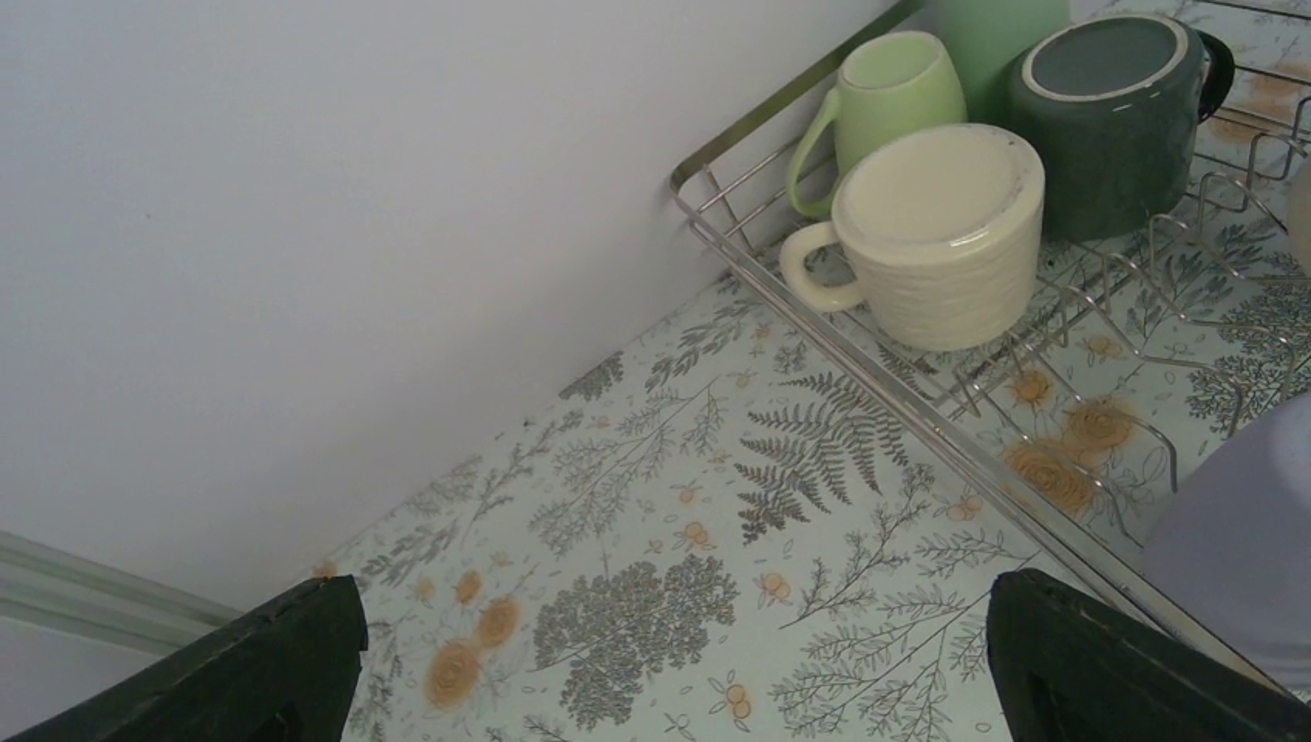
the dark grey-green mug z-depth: 32 cm
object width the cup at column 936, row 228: 11 cm
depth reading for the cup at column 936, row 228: 32 cm
